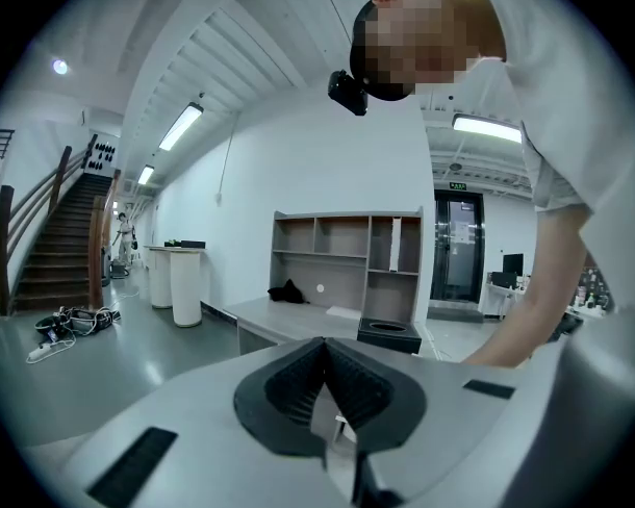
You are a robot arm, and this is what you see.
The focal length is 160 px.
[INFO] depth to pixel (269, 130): 131.4 cm
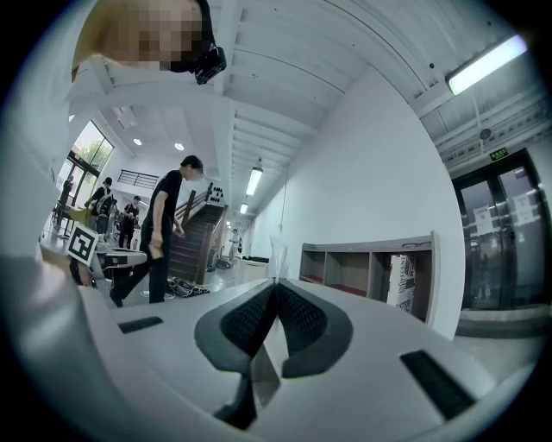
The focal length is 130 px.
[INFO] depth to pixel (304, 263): 104.0 cm
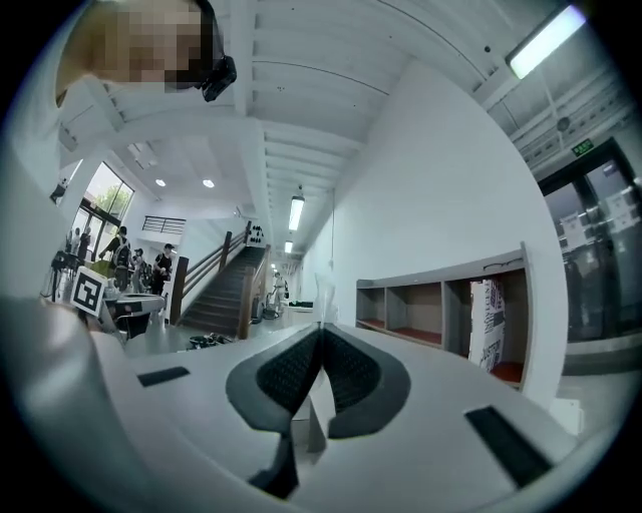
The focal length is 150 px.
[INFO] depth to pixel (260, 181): 208.9 cm
